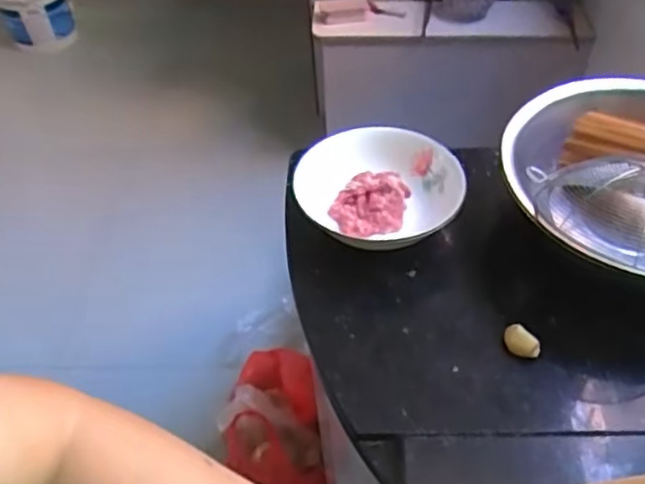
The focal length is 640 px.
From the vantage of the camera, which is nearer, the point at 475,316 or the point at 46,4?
the point at 475,316

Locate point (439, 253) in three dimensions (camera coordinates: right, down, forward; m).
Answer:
(0.121, 0.012, 0.647)

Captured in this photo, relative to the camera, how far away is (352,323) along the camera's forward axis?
603 millimetres

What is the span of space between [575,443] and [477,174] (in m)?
0.333

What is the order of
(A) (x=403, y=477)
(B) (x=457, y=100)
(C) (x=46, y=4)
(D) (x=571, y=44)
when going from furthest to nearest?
(C) (x=46, y=4), (B) (x=457, y=100), (D) (x=571, y=44), (A) (x=403, y=477)

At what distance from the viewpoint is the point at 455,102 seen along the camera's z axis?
174.1 cm

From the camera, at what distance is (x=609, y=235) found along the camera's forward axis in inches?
25.00

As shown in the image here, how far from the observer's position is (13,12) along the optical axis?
8.479 feet

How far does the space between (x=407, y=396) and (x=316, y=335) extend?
105 millimetres

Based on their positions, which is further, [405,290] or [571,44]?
[571,44]

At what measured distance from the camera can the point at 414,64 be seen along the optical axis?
5.520ft

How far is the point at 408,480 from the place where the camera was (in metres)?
0.492

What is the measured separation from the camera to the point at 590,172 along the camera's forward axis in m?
0.585

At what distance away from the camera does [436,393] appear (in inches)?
21.39

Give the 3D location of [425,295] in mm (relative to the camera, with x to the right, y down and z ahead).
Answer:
(102, 53, 624)

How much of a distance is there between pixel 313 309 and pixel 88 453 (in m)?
0.295

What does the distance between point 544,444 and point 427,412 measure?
97 millimetres

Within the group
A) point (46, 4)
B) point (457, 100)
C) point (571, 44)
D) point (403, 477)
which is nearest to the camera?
point (403, 477)

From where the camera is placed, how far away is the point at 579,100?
0.689 m

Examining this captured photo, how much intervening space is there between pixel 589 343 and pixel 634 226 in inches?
5.53

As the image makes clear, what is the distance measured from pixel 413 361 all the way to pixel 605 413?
0.167m

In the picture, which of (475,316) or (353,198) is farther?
(353,198)

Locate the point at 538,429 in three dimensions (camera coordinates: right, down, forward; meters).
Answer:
(0.177, 0.154, 0.512)
